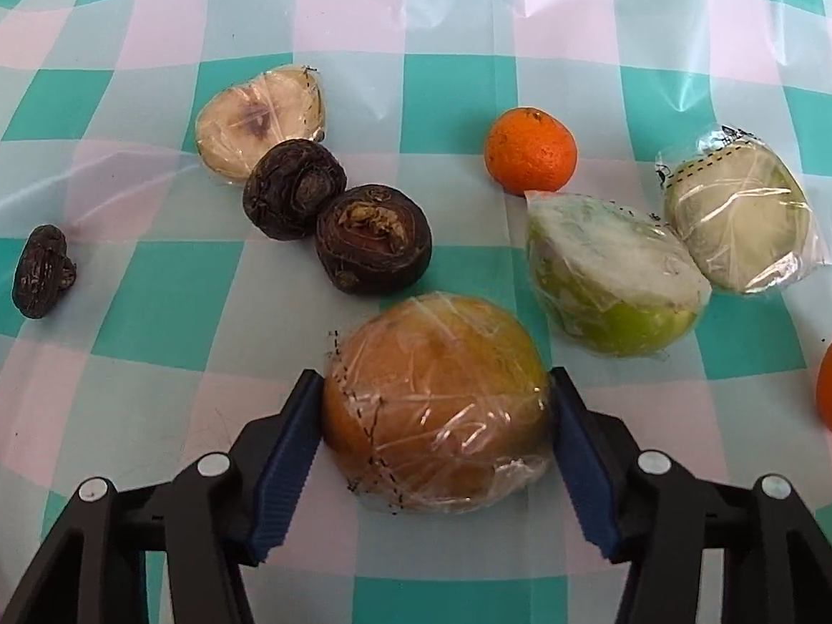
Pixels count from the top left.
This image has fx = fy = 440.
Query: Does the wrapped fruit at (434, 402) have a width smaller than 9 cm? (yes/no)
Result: Yes.
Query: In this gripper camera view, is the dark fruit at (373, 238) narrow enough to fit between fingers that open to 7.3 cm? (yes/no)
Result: Yes.
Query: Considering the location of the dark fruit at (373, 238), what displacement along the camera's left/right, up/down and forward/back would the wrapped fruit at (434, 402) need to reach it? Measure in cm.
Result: 2 to the left, then 4 up, then 5 forward
